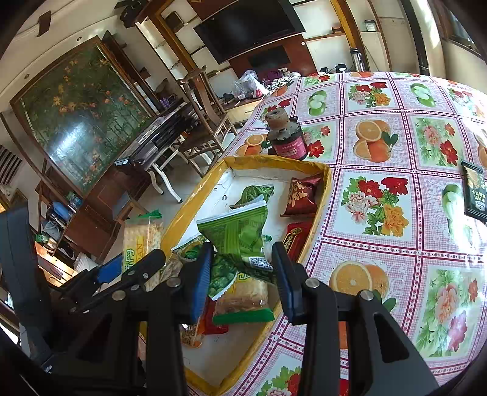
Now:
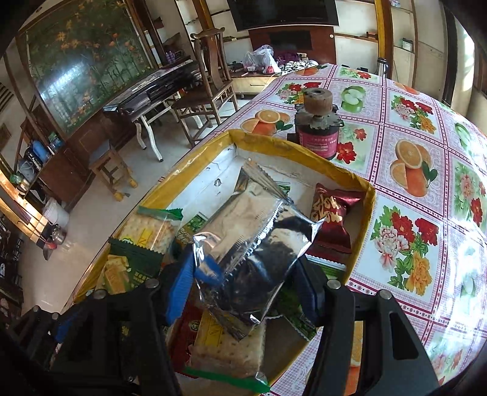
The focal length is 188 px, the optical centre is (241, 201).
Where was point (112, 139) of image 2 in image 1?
[130, 191]
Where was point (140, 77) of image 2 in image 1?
[142, 128]
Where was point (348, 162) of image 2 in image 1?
[318, 156]
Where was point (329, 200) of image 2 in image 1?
[296, 185]
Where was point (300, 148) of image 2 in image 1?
[273, 157]
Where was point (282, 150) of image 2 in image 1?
[263, 162]
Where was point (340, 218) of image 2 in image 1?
[305, 194]
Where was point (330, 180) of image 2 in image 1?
[300, 172]
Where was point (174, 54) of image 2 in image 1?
[168, 99]
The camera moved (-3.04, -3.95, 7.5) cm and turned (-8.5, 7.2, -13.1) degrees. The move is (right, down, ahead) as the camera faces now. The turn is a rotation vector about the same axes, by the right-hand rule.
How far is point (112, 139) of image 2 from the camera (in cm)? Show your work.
Match in image 1: (130, 191)
Lens distortion: too large to triangulate
Depth by eye ≈ 210.6 cm
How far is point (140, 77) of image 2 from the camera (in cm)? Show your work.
Match in image 1: (142, 128)
Lens distortion: too large to triangulate
Depth by eye ≈ 212.4 cm
